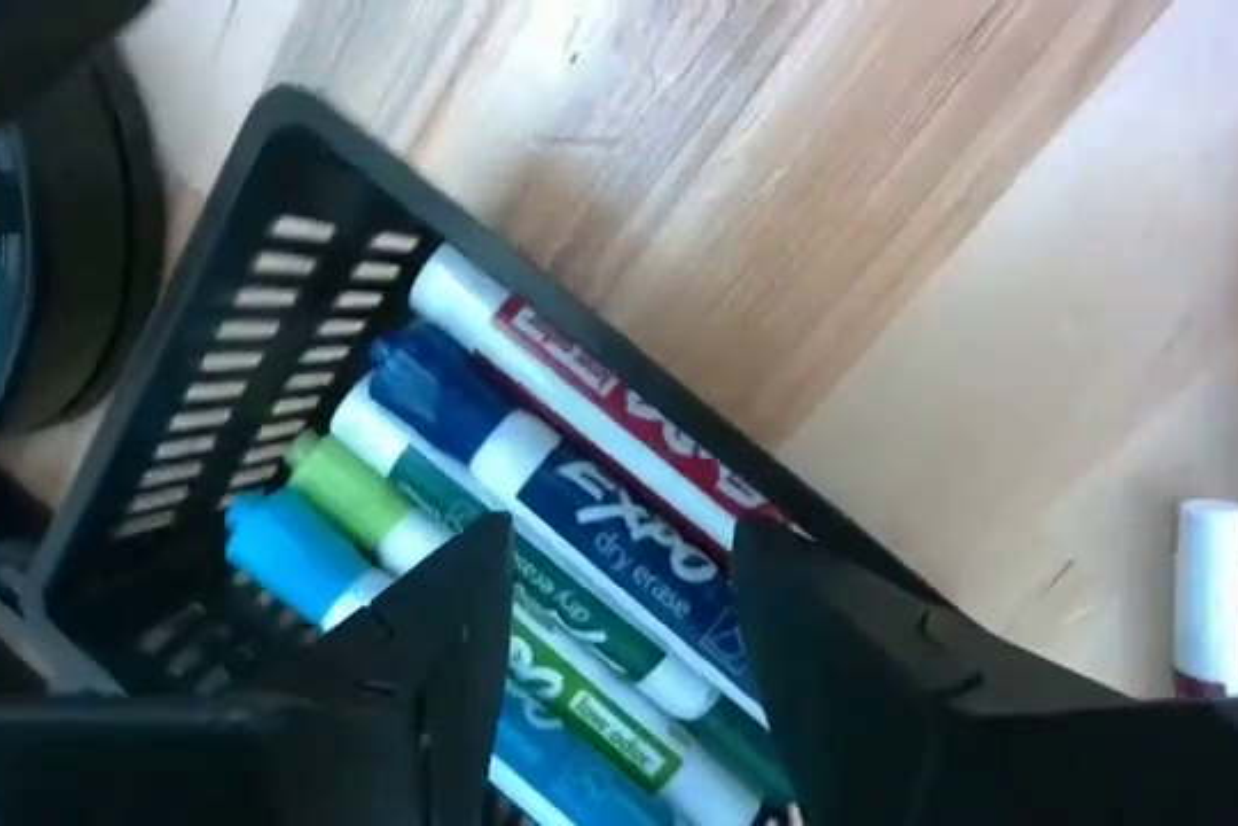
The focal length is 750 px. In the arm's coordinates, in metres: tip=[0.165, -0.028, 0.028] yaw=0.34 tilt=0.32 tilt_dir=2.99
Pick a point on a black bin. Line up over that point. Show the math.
Black bin: at (214, 411)
Spot straight below the gripper: (654, 503)
Offset right in the picture ≈ -0.080 m
Offset up in the picture ≈ 0.014 m
Picture right, in the arm's axes = (cos(yaw), sin(yaw)) = (cos(0.34), sin(0.34)) = (0.943, 0.333)
Picture up, in the arm's axes = (-sin(yaw), cos(yaw)) = (-0.333, 0.943)
Move = offset right × picture right + offset up × picture up = -0.080 × (0.943, 0.333) + 0.014 × (-0.333, 0.943) = (-0.080, -0.013) m
New position = tip + move = (0.165, -0.028) + (-0.080, -0.013) = (0.085, -0.041) m
Distance to move = √((-0.080)² + (-0.013)²) = 0.081 m
Lined up before the move (within 0.02 m)? 0.081 ≥ 0.02, so no
